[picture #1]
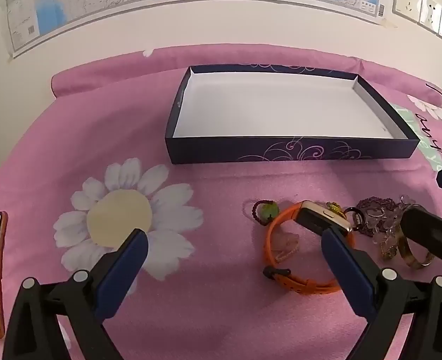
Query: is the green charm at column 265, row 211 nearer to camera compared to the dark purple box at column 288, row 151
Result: Yes.
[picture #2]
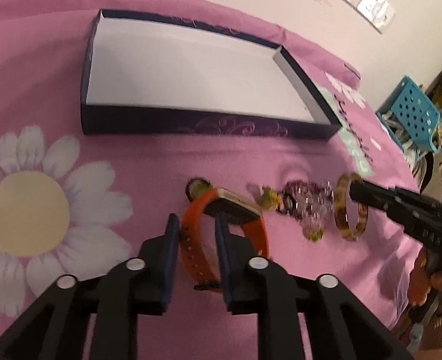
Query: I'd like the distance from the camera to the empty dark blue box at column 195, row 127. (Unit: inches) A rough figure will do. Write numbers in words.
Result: Seven inches.
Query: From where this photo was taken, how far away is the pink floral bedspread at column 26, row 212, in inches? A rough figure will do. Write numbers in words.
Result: Four inches.
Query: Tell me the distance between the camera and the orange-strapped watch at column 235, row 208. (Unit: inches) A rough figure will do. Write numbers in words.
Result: Six inches.
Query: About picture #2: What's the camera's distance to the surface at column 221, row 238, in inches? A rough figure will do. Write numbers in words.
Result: Four inches.
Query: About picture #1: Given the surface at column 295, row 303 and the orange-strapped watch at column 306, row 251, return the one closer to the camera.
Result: The surface at column 295, row 303.
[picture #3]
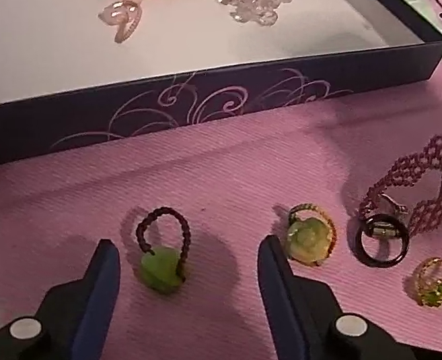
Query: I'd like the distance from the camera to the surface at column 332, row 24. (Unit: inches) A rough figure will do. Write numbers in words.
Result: Ten inches.
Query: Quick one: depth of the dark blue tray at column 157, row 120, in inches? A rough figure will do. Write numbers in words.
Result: Six inches.
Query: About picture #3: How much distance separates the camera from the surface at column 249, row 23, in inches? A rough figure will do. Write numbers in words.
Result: Nine inches.
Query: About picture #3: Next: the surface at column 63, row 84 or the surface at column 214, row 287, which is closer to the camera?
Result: The surface at column 214, row 287.
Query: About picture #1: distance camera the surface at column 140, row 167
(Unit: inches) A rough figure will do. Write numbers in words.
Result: Eight inches.
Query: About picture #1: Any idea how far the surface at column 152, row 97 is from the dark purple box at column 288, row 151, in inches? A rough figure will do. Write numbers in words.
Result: Eight inches.
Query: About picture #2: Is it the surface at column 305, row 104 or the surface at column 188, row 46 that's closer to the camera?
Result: The surface at column 188, row 46.
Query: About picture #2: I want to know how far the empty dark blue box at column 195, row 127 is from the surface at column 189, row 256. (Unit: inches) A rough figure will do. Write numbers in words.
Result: Four inches.
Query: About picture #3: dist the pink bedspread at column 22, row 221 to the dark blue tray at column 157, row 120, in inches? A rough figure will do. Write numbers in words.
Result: Three inches.
